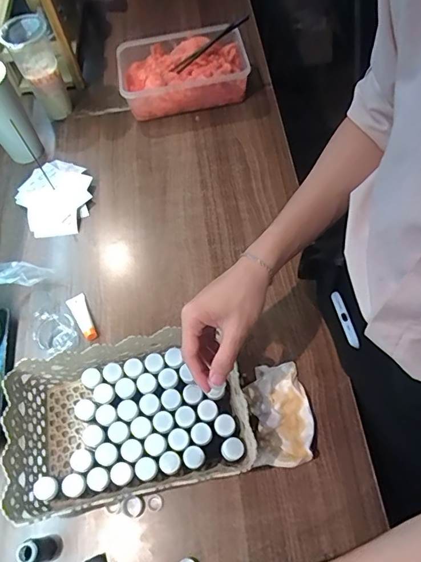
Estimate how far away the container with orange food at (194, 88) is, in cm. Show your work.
Edge pixels: (118, 86), (249, 61)
Physical size ≈ 26.5 cm
Size in the image = √((249 - 118)² + (86 - 61)²) = 133 px
Focal length ≈ 430 px
Depth = focal length · physical size / size in the image = 430 · 26.5 / 133 = 85.7 cm
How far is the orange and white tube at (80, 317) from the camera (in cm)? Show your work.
Edge pixels: (73, 296), (94, 340)
Physical size ≈ 7.4 cm
Size in the image = √((94 - 73)² + (340 - 296)²) = 49 px
Depth = focal length · physical size / size in the image = 430 · 7.4 / 49 = 64.9 cm
